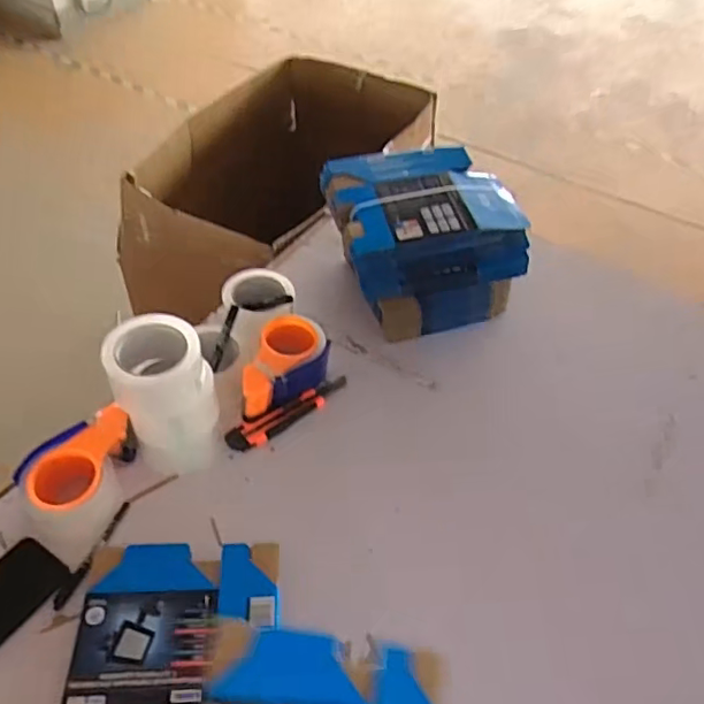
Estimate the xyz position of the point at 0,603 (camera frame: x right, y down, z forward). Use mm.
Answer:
(-380, 272, 705)

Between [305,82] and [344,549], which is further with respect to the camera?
[305,82]

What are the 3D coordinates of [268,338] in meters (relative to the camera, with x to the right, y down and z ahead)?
(-0.114, -0.018, 0.892)

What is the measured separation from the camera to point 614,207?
7.177 ft

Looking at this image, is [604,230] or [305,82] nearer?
[305,82]

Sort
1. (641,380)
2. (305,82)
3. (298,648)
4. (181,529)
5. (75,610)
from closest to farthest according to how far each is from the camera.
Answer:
1. (298,648)
2. (75,610)
3. (181,529)
4. (641,380)
5. (305,82)

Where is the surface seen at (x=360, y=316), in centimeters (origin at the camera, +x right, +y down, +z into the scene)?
(1.4, -5.5, 103.0)

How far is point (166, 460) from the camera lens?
83.6cm

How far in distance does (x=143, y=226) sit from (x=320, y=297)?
0.43 metres

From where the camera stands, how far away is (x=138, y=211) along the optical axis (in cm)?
124.9

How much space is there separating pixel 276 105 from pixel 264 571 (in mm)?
1316

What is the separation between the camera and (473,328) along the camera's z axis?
3.342 ft

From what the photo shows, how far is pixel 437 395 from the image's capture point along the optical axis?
935mm

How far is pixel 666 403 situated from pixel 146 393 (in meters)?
0.68

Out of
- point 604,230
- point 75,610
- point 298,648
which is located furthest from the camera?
point 604,230

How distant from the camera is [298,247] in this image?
1125 millimetres

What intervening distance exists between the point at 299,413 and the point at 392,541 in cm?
21.6

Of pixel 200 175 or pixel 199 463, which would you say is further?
pixel 200 175

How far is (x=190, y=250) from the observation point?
1199mm

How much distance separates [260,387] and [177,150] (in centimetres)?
78.3

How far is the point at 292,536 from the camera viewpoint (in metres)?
0.79

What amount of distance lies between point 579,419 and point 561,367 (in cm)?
8.4

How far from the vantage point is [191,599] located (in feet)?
2.33
